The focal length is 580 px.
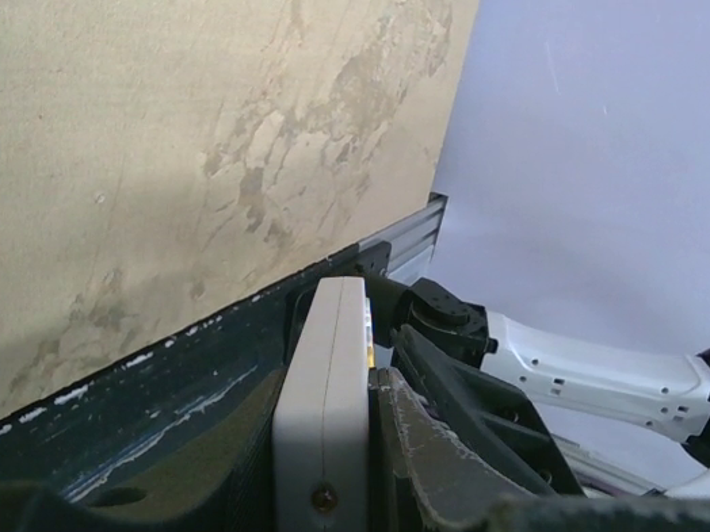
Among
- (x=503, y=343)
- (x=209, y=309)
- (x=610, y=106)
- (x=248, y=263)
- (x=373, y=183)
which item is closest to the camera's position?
(x=209, y=309)

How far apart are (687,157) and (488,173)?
23.2cm

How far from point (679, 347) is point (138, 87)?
695mm

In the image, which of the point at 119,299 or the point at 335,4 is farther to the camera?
the point at 335,4

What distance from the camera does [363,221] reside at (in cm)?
57.7

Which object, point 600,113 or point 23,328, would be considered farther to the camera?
point 600,113

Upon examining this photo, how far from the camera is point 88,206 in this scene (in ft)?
0.87

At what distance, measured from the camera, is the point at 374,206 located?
0.59 m

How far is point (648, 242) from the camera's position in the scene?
27.40 inches

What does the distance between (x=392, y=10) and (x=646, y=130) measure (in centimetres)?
36.6

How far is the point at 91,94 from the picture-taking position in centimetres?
24.7

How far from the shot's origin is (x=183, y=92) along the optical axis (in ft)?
0.97

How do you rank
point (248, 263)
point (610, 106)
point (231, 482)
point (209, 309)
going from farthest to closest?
point (610, 106) → point (248, 263) → point (209, 309) → point (231, 482)

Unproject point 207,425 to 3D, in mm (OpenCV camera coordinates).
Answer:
(-25, 27, 99)

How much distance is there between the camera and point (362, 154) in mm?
521

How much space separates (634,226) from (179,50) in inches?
23.47

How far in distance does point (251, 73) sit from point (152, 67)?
0.08 metres

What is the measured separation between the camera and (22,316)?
10.00 inches

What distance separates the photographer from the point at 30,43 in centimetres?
21.6

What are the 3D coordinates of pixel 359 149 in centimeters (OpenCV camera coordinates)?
(0.4, -10.1, 51.0)

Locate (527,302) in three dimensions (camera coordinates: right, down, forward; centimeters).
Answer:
(23.4, 5.0, 78.5)

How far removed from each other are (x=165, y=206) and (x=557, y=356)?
0.34 m

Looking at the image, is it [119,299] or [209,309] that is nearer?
[119,299]
